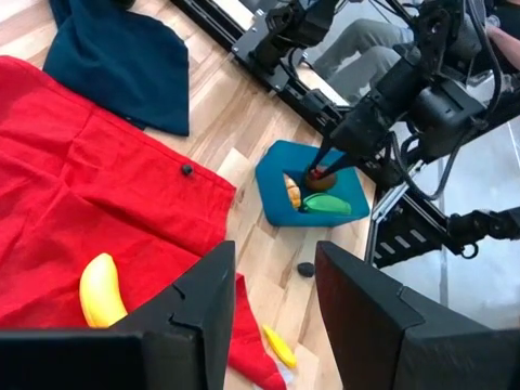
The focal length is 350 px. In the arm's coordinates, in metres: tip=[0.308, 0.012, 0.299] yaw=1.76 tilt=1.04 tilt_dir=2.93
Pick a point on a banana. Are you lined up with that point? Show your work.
Banana: pixel (103, 308)
Where the gripper would land if it went straight down: (80, 366)
Error right in the picture ~ 0.004 m
Error up in the picture ~ 0.050 m
Picture right, in the arm's axes = (cos(yaw), sin(yaw)) = (cos(1.76), sin(1.76)) = (-0.188, 0.982)
Picture up, in the arm's axes = (-sin(yaw), cos(yaw)) = (-0.982, -0.188)
Move = error right * picture right + error up * picture up = 0.004 * (-0.188, 0.982) + 0.050 * (-0.982, -0.188) = (-0.050, -0.005) m
Target = tip + move = (0.308, 0.012) + (-0.050, -0.005) = (0.258, 0.007) m
Length of the move = sqrt((-0.050)**2 + (-0.005)**2) = 0.050 m
Lined up (within 0.02 m)? 0.050 >= 0.02, so no
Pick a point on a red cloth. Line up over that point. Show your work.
Red cloth: pixel (41, 187)
Where the gripper would land if it went straight down: (80, 366)
Error right in the picture ~ -0.082 m
Error up in the picture ~ 0.167 m
Picture right, in the arm's axes = (cos(yaw), sin(yaw)) = (cos(1.76), sin(1.76)) = (-0.188, 0.982)
Picture up, in the arm's axes = (-sin(yaw), cos(yaw)) = (-0.982, -0.188)
Move = error right * picture right + error up * picture up = -0.082 * (-0.188, 0.982) + 0.167 * (-0.982, -0.188) = (-0.149, -0.112) m
Target = tip + move = (0.308, 0.012) + (-0.149, -0.112) = (0.159, -0.100) m
Length of the move = sqrt((-0.149)**2 + (-0.112)**2) = 0.186 m
Lined up already (within 0.02 m)? 0.186 >= 0.02, so no
